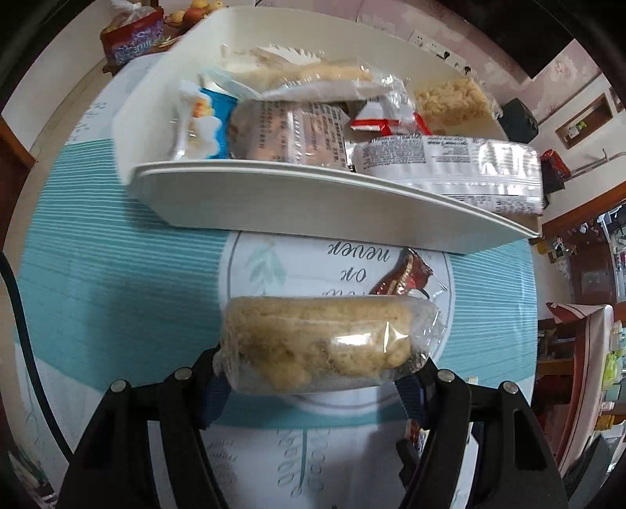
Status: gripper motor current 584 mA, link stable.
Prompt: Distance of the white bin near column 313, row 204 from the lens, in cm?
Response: 11.8 centimetres

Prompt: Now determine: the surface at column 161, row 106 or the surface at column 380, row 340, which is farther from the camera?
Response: the surface at column 161, row 106

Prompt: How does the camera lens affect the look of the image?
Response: The view is wide-angle and strongly curved, with dark corners around the edges.

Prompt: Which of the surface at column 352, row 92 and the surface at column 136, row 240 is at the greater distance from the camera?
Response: the surface at column 352, row 92

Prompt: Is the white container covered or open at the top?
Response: It is open at the top, so the packages inside can be seen.

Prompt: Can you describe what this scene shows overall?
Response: A black two-fingered gripper is positioned at a wrapped, pale tan item on a table with a blue and white patterned cover. Behind it is a white container holding several packaged items. The surrounding room has a floral wall, a dark screen and some cluttered furniture.

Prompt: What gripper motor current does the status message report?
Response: The status message reports a gripper motor current of 584 mA.

